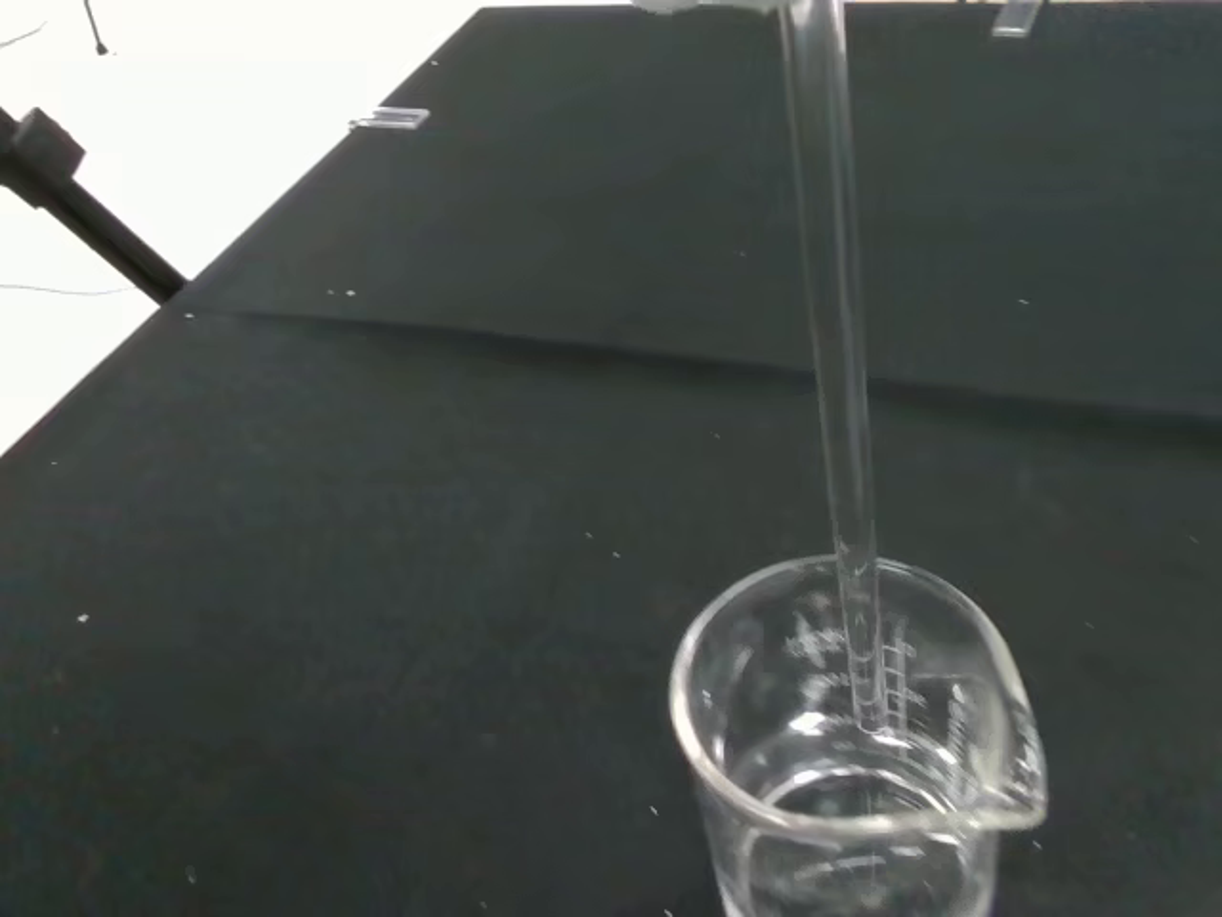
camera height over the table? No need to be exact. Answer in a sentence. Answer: It's 0.30 m up.
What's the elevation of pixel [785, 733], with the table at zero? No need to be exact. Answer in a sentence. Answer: It's 0.05 m up.
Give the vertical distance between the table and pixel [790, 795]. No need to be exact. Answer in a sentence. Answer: Its height is 0.03 m.
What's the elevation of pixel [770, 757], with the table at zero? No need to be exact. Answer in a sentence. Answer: It's 0.04 m up.
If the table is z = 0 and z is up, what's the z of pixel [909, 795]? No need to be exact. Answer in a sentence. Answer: It's 0.03 m up.
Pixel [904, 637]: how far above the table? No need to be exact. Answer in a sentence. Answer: It's 0.08 m up.
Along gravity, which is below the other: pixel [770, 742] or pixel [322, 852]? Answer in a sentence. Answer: Pixel [322, 852] is lower.
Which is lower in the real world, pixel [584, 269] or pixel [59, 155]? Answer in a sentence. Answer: It's pixel [584, 269].
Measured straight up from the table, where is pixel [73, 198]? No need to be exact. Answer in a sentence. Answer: It's 0.05 m up.
